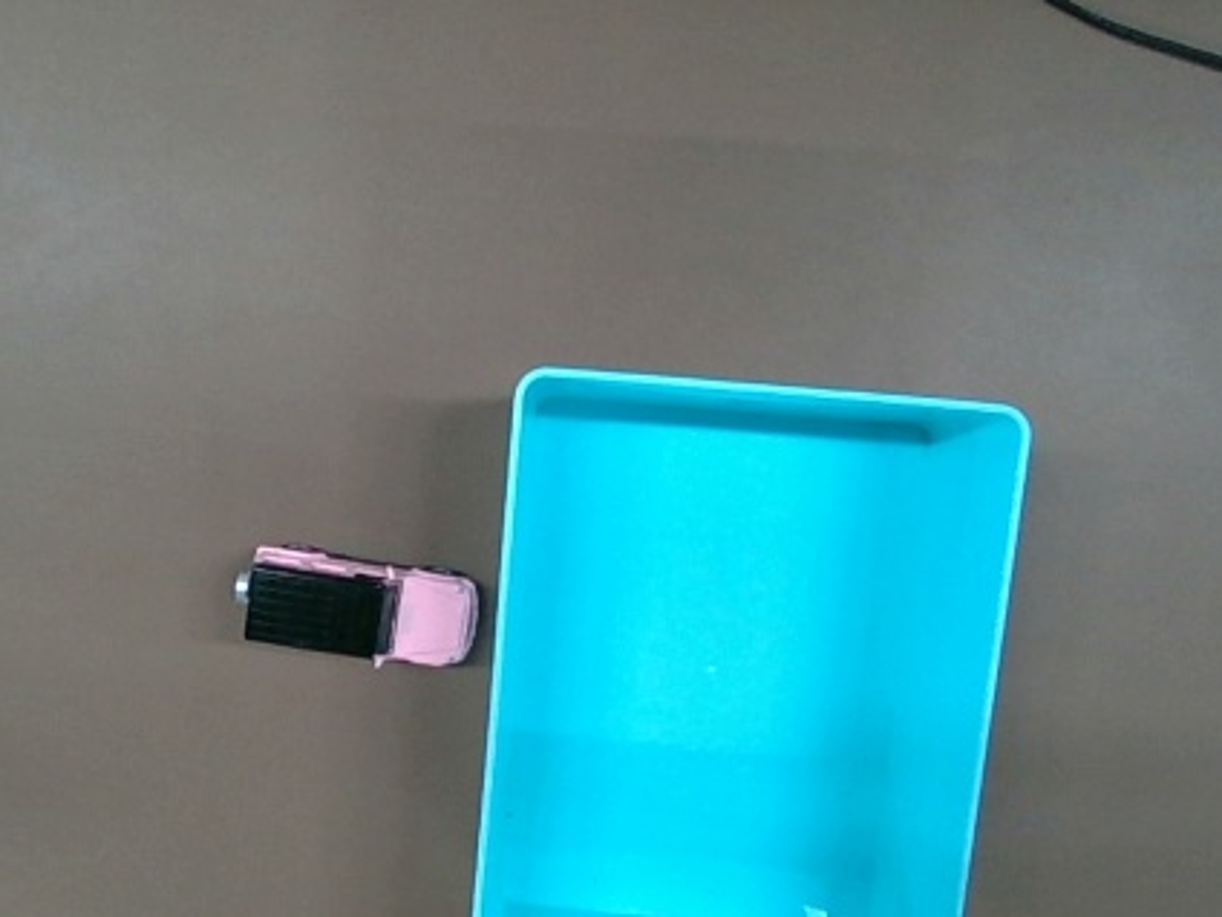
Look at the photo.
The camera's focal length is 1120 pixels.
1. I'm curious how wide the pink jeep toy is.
Around 0.051 m.
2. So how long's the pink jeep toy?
Around 0.129 m.
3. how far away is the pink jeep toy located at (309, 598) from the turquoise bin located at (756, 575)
Around 0.248 m.
